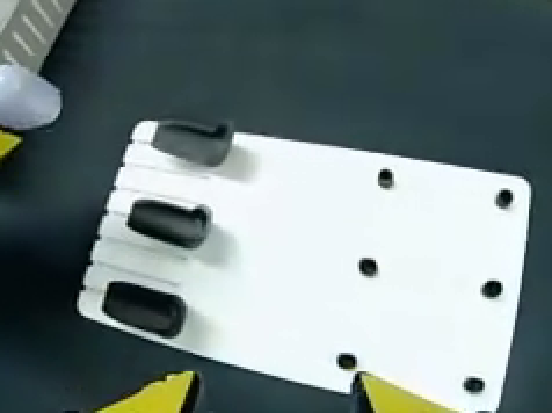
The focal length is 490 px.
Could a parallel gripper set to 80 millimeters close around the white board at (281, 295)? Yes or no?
no

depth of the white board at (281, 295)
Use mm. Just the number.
310

